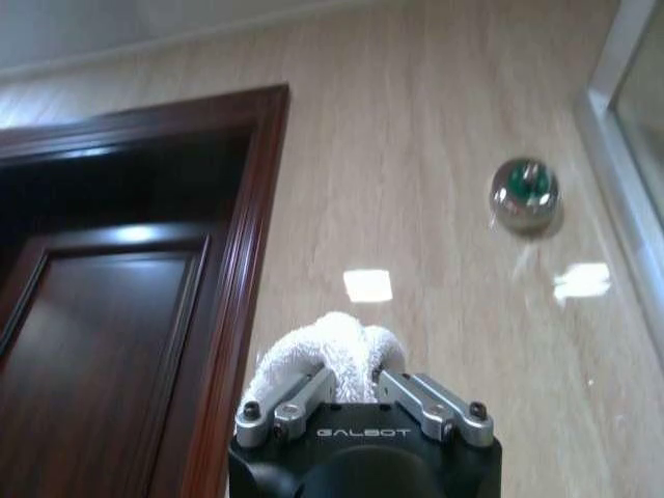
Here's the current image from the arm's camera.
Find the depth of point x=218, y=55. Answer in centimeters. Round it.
Around 83 cm.

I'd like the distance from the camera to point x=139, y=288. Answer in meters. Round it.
Looks like 0.70 m.

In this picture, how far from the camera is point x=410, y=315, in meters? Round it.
0.47 m, roughly.

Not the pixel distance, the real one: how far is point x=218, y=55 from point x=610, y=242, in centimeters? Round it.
Looks like 85 cm.

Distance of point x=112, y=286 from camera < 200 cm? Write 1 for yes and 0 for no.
1

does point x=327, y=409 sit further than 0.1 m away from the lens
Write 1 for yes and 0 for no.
1

